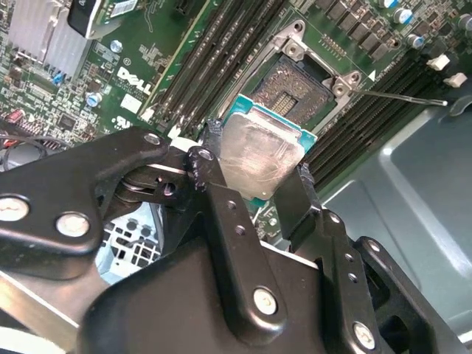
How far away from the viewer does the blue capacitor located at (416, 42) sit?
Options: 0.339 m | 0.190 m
0.190 m
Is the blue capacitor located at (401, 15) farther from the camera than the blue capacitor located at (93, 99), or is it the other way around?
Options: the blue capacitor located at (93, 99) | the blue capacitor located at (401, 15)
the blue capacitor located at (93, 99)
